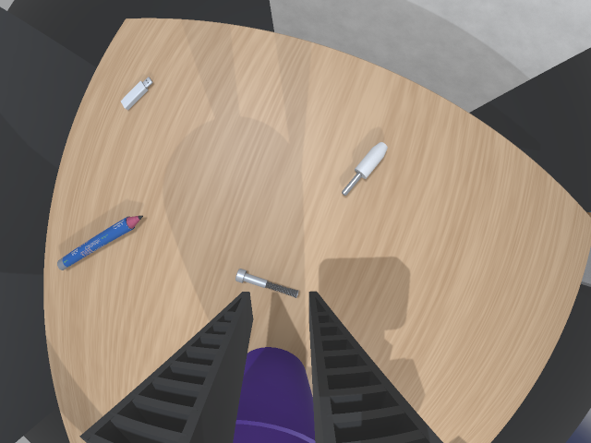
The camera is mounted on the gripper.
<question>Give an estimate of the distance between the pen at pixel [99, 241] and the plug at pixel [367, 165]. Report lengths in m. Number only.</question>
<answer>0.212</answer>
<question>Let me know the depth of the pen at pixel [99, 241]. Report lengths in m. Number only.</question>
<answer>0.166</answer>
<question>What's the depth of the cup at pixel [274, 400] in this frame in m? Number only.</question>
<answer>0.109</answer>
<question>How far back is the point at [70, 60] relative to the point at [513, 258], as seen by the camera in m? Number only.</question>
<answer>0.117</answer>
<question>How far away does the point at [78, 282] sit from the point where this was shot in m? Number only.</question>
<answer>0.180</answer>
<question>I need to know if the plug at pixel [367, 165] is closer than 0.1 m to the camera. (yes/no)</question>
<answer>no</answer>
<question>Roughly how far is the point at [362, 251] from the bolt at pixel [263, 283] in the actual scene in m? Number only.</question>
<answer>0.071</answer>
